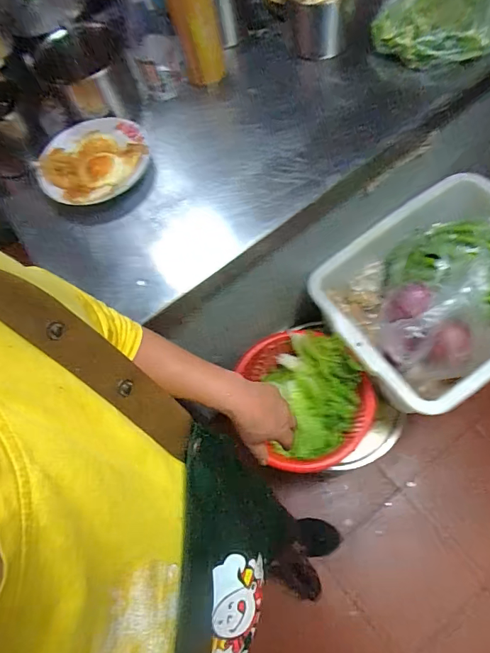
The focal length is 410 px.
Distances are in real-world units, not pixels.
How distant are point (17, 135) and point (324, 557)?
4.136 feet

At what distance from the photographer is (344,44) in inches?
32.58

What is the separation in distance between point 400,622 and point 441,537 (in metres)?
0.262

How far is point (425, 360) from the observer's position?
2.858 feet

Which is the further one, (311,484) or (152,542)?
(311,484)

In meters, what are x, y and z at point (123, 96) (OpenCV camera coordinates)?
(-0.257, -0.486, 0.875)

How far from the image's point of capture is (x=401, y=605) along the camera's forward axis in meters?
1.161

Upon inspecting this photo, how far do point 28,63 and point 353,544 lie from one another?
1.418 m

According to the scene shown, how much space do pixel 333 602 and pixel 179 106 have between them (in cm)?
131.4

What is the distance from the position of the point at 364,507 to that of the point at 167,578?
1.160 meters

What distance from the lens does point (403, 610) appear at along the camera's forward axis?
3.798 ft

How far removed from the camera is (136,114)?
32.48 inches

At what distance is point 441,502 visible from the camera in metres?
1.254

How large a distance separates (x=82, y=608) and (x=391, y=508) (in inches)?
48.74

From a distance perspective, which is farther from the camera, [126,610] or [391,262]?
[391,262]

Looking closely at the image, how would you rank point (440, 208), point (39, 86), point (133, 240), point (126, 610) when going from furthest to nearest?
point (440, 208), point (39, 86), point (133, 240), point (126, 610)

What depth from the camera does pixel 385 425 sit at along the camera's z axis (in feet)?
3.172

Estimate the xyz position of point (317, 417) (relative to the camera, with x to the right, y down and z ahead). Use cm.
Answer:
(16.1, 20.3, 91.0)

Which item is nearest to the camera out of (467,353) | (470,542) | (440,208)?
(467,353)

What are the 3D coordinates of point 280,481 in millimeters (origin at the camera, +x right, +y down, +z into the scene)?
(114, 496, 1305)

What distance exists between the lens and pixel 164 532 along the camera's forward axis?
25.2 centimetres

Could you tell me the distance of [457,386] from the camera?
790 millimetres

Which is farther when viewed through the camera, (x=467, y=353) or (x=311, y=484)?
(x=311, y=484)
